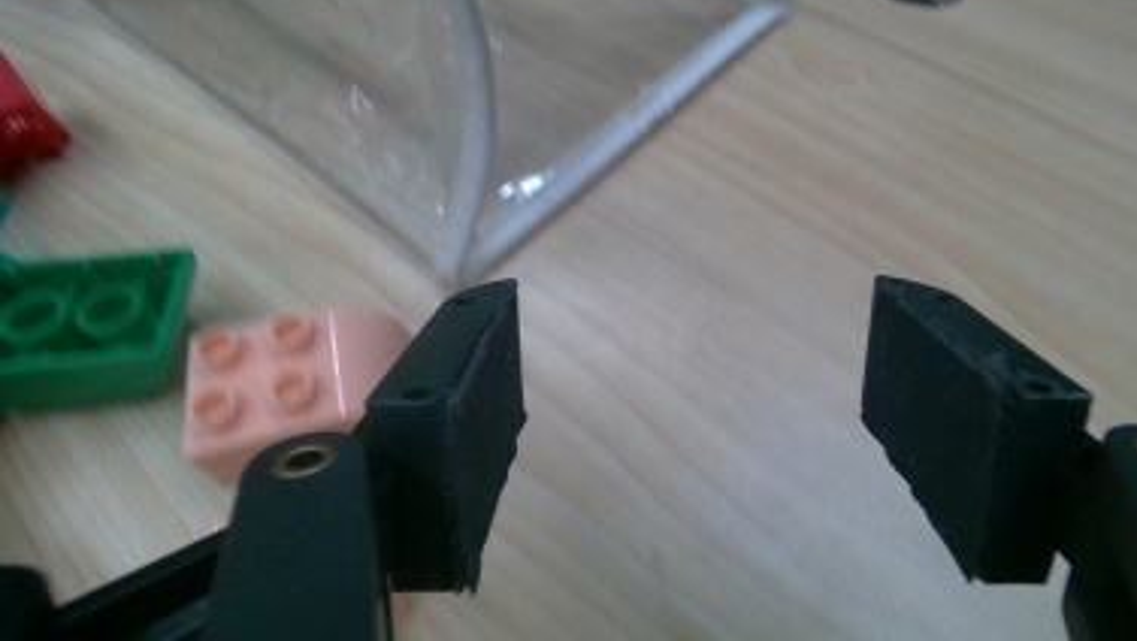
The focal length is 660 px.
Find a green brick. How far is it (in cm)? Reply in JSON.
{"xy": [92, 325], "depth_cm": 15.7}
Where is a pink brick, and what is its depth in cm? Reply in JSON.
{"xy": [285, 376], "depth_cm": 15.0}
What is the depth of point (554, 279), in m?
0.198
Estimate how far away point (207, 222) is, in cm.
20.1
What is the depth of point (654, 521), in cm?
15.7
